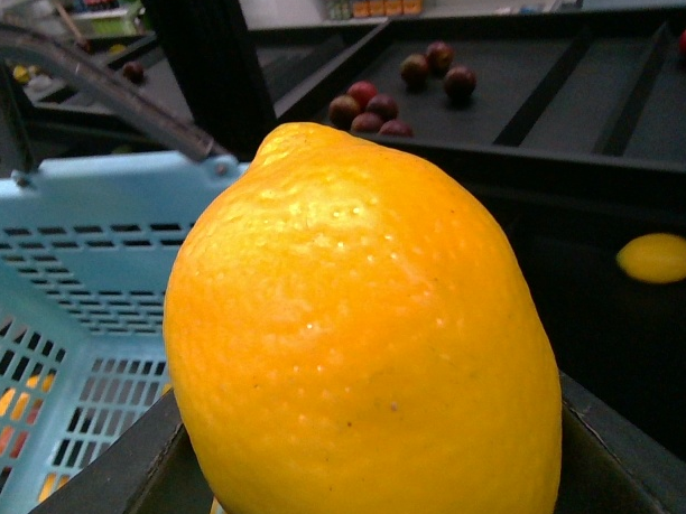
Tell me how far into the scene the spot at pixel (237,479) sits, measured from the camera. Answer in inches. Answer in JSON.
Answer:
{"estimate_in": 2.4}
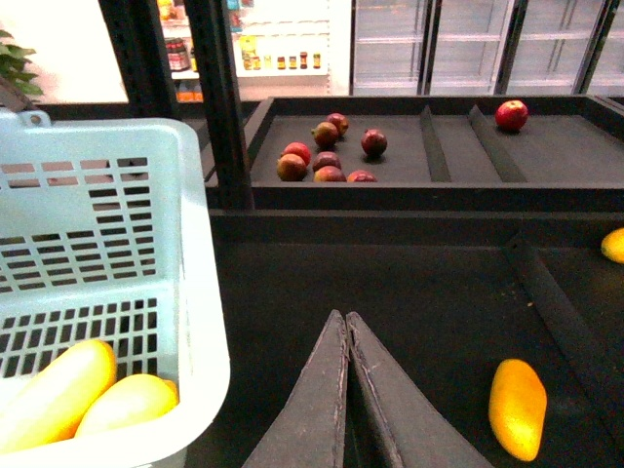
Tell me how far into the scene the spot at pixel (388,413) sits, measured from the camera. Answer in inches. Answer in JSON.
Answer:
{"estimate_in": 2.6}
